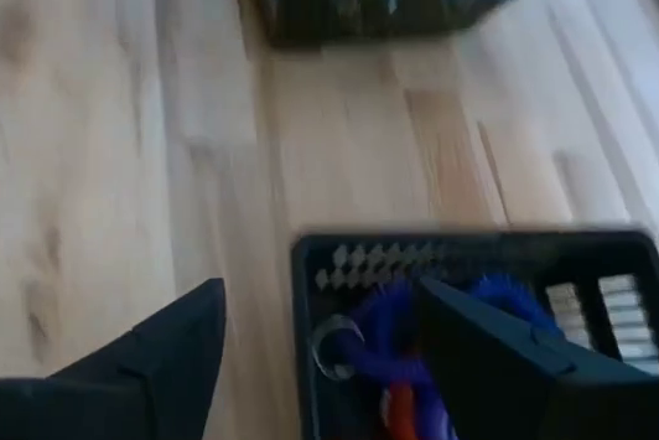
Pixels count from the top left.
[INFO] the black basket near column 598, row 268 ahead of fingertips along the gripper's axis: 7 centimetres
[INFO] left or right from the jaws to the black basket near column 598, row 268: right
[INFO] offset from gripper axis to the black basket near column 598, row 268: right 13 centimetres; down 3 centimetres
